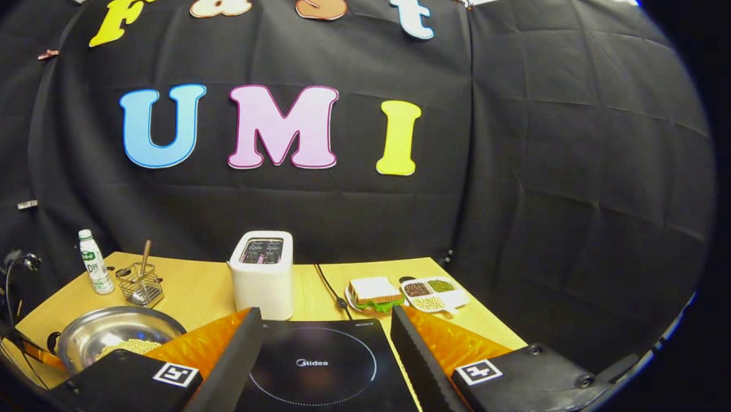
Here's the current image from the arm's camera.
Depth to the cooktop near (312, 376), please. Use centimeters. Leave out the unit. 31.5
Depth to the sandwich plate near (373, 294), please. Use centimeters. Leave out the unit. 59.0
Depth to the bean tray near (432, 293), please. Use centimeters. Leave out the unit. 65.0
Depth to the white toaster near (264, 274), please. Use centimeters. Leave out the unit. 47.4
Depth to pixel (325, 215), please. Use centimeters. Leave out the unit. 94.9
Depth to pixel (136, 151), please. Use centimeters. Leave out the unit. 64.7
